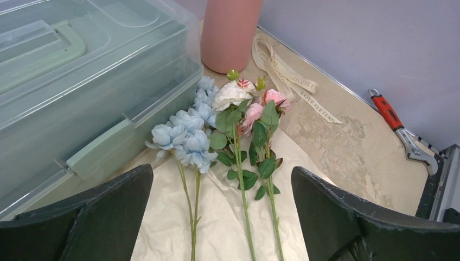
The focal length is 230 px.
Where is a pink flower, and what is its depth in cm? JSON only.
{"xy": [254, 111], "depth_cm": 45.9}
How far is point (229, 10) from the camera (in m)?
0.442
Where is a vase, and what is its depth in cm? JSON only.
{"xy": [232, 16], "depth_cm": 45.1}
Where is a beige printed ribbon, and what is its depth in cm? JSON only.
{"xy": [289, 81], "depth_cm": 60.2}
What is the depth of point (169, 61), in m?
0.343
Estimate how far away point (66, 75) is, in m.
0.243
